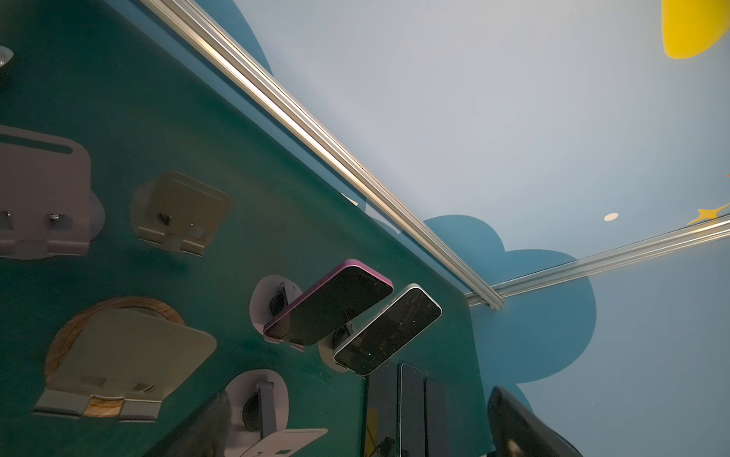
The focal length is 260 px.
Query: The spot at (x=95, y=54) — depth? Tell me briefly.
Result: Its depth is about 289 mm.
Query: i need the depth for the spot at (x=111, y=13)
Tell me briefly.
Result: Somewhere near 317 mm.
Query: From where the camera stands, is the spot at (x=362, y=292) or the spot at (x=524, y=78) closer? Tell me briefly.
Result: The spot at (x=362, y=292) is in front.
